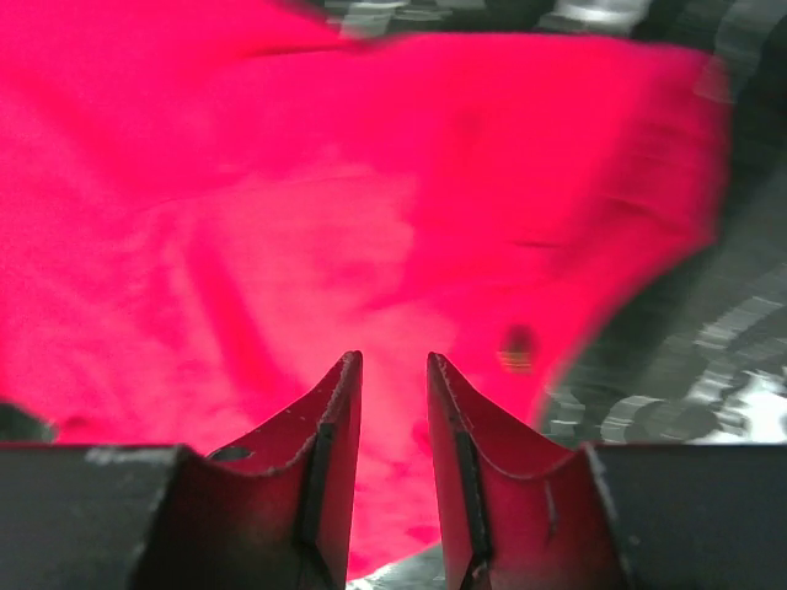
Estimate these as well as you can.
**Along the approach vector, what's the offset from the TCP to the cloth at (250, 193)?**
About 3.7 inches

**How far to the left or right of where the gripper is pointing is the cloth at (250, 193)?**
Left: 2.5 inches

